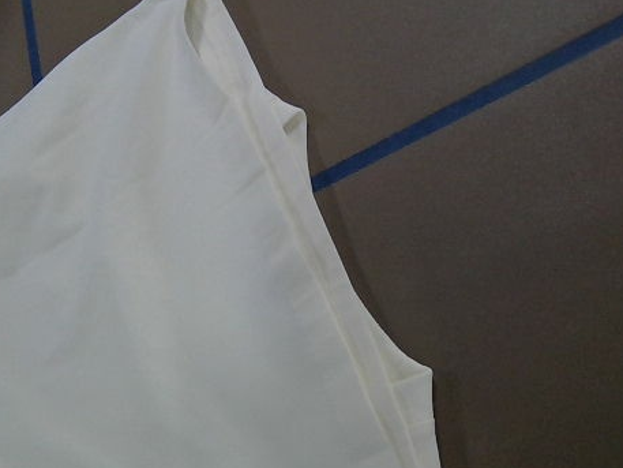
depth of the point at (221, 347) approximately 34.4 cm
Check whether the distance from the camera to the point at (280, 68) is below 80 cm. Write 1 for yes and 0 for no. 1
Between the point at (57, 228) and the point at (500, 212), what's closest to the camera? the point at (500, 212)
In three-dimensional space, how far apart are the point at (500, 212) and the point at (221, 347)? approximately 16.2 cm
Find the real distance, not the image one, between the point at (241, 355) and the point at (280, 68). approximately 17.5 cm
